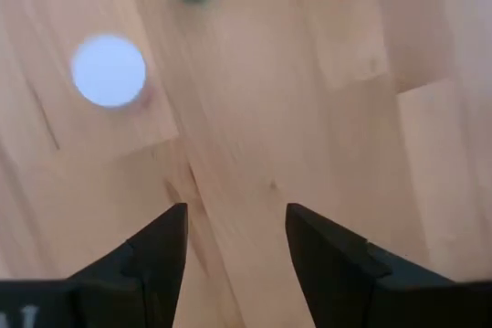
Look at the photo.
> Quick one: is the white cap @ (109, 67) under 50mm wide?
Yes.
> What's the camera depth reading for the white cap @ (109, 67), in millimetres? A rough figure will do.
103
